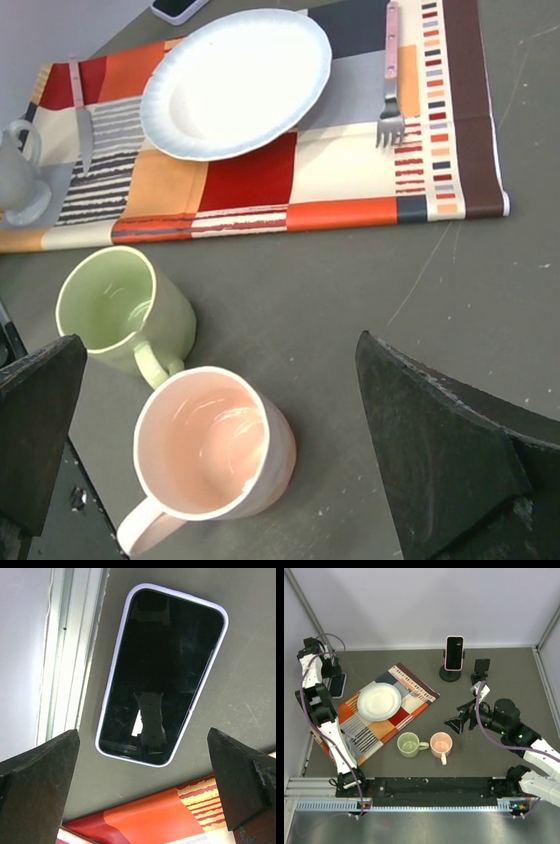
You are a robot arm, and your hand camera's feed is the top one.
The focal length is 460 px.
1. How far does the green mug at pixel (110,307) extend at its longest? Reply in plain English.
Probably 12cm.
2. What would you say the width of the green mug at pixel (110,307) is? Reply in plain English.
About 8cm, judging by the image.
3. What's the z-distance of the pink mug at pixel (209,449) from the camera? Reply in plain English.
The depth is 34cm.
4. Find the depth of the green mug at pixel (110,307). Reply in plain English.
Depth: 40cm.
